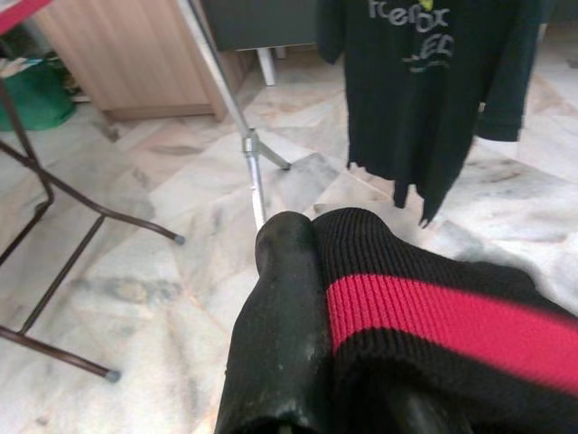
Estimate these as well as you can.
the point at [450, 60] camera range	21.1 inches
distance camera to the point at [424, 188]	30.3 inches
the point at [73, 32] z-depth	48.8 inches
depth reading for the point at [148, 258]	42.2 inches
